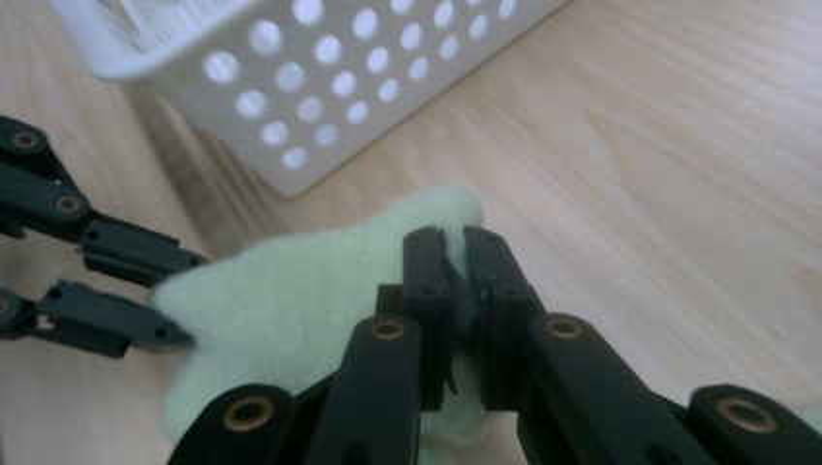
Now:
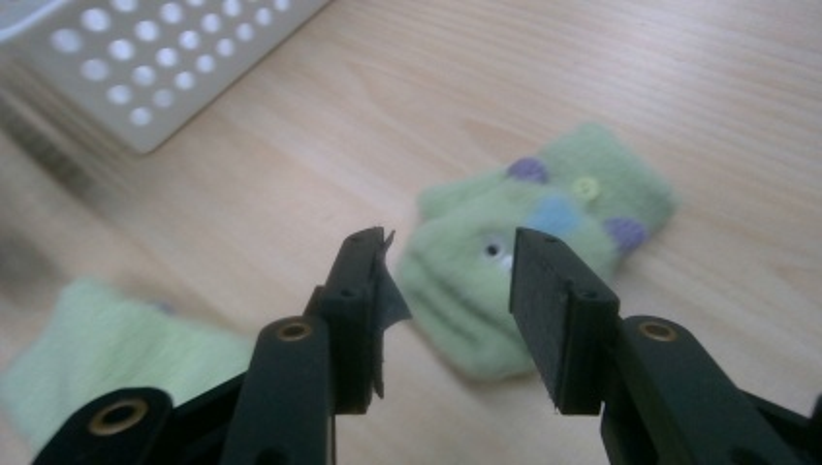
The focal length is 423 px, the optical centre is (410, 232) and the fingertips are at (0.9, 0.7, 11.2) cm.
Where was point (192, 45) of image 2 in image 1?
[379, 67]
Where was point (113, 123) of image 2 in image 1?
[261, 166]
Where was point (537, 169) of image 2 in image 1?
out of view
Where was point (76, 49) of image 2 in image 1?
[232, 78]
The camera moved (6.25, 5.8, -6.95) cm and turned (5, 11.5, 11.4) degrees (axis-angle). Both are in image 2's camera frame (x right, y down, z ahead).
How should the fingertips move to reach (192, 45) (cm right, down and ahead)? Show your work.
Same point in image 1: (379, 67)
Lens distortion: small
Corrected for the turn = (379, 67) rotated by (-5, -11.5, -11.4) degrees = (265, 120)
Parallax in y = 120 - 45 = 75 px
Pixels from centre = 120 - 232 = -112 px
Depth = (focal length * move down - pixels from centre * move ahead) / parallax = (423 * 5.8 - (-112) * (-6.95)) / 75 = (2453.4 - 778.4) / 75 = 1675 / 75 = 22.3 cm
Right of the camera ~ -11.6 cm
Down from the camera ~ -10.0 cm
From the fingertips = (right, down, depth) - fingertips = (-11.6, -10.0, 22.3) - (0.9, 0.7, 11.2) = (-12.5, -10.7, 11.1) cm
Would closing now pinch that exact spot? no
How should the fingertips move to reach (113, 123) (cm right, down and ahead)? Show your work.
Same point in image 1: (261, 166)
Lens distortion: small
Corrected for the turn = (261, 166) rotated by (-5, -11.5, -11.4) degrees = (151, 241)
Parallax in y = 241 - 123 = 118 px
Pixels from centre = 241 - 232 = 9 px
Depth = (focal length * move down - pixels from centre * move ahead) / parallax = (423 * 5.8 - 9 * (-6.95)) / 118 = (2453.4 - (-62.55)) / 118 = 2515.95 / 118 = 21.3 cm
Right of the camera ~ -15.1 cm
Down from the camera ~ -5.6 cm
From the fingertips = (right, down, depth) - fingertips = (-15.1, -5.6, 21.3) - (0.9, 0.7, 11.2) = (-16.0, -6.3, 10.1) cm
Would closing now pinch that exact spot? no
